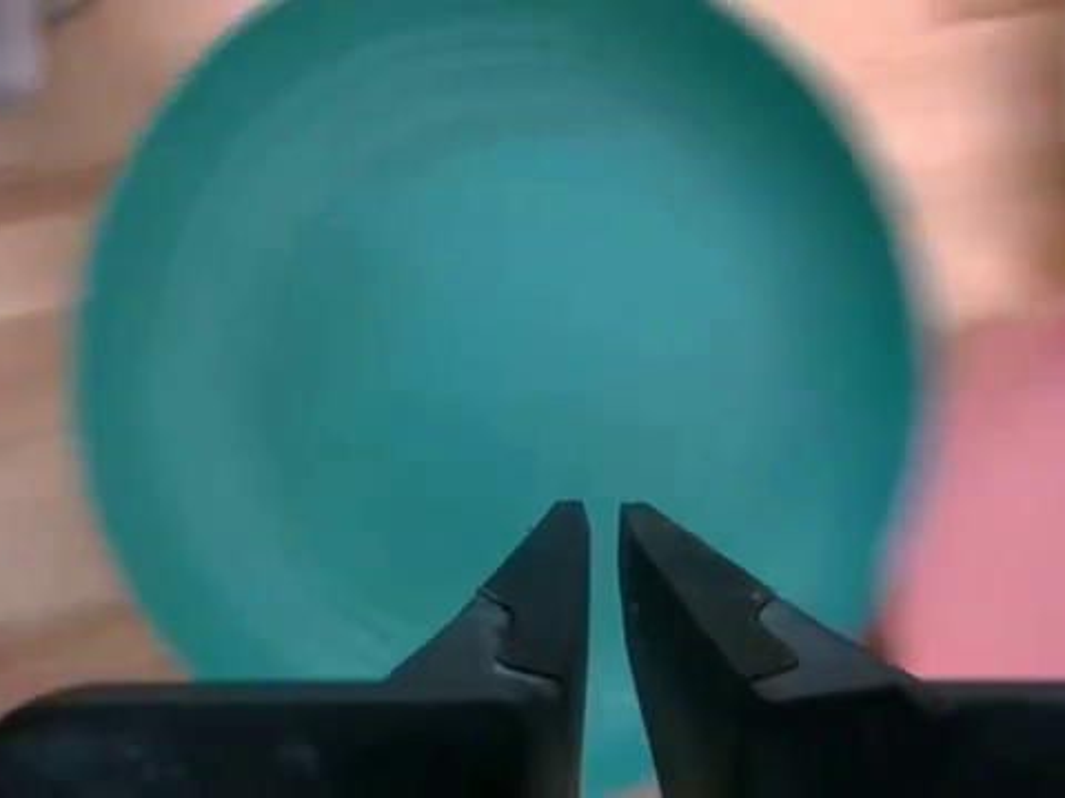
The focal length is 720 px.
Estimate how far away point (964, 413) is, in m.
0.25
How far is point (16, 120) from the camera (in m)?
0.21
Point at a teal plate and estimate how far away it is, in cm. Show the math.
Position in the image: (495, 280)
Opposite edges: (78, 396), (915, 396)
Size in pixels = 915 - 78 = 837 px
Real size ≈ 25.6 cm
Distance = focal length · real size / size in pixels = 720 · 25.6 / 837 = 22.0 cm
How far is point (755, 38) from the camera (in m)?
0.23
